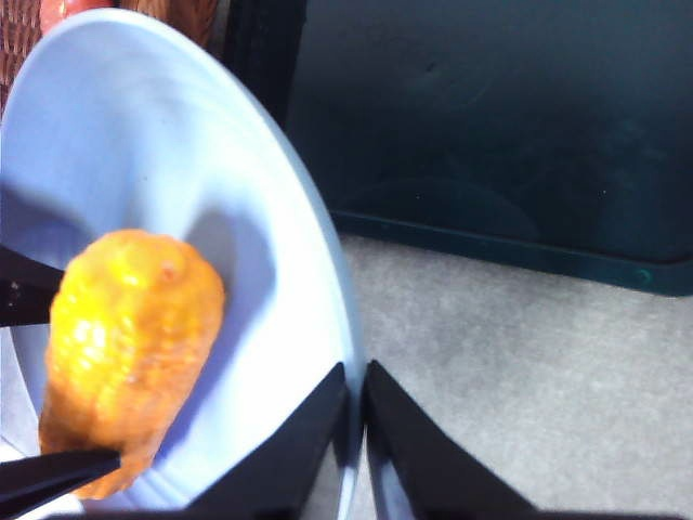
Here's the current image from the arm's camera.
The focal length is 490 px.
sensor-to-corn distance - 142 mm.
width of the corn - 47 mm.
